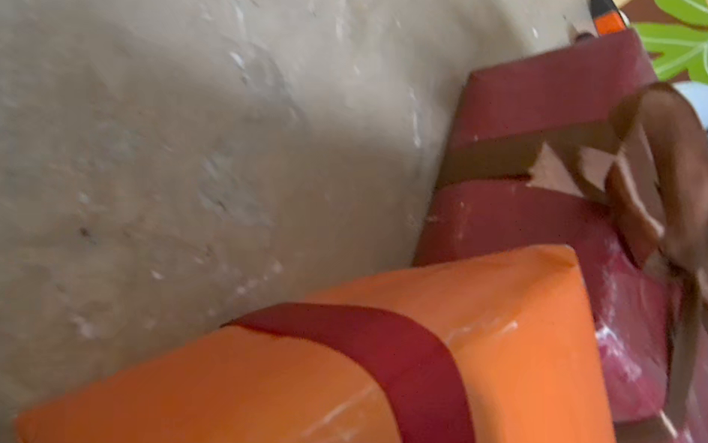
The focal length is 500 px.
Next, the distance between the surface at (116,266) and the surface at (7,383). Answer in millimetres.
35 mm.
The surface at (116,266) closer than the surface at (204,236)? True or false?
True.
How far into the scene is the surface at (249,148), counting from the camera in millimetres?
165 mm.
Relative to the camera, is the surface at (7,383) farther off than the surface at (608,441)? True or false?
False.
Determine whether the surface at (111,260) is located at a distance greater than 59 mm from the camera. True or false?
True.
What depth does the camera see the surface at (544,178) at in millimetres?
184 mm.
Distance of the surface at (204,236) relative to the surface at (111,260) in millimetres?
29 mm.
